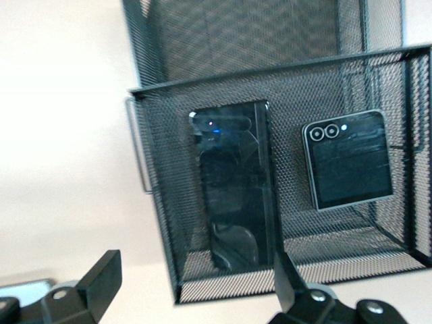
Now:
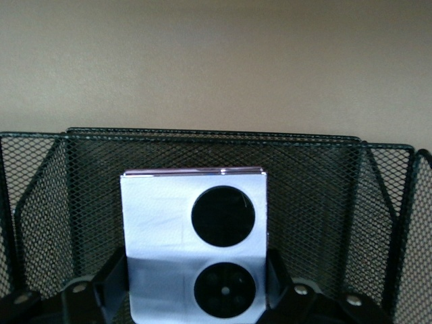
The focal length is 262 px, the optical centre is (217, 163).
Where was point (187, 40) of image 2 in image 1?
out of view
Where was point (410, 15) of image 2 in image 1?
out of view
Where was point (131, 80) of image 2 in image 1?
out of view
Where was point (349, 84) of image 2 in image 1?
out of view
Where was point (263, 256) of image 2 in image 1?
moved
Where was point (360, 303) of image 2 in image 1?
on the gripper
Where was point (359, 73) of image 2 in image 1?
out of view
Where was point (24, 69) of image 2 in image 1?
out of view
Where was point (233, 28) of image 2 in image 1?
out of view
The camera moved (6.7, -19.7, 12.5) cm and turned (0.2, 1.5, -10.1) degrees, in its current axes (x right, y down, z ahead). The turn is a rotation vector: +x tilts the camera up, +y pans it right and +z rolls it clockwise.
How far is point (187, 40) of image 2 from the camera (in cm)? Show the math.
Match in image 1: out of view, so can't triangulate
Depth by eye: about 20.4 cm
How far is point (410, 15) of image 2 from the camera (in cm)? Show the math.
Match in image 1: out of view, so can't triangulate
Depth by eye: about 20.1 cm
